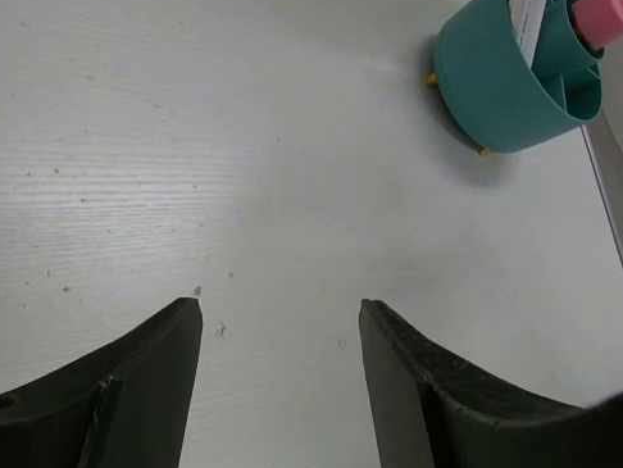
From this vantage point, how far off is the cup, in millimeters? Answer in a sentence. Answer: Along the camera's viewing axis, the cup is 418 millimetres out.
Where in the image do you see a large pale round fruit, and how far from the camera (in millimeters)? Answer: The camera can't see the large pale round fruit from here.
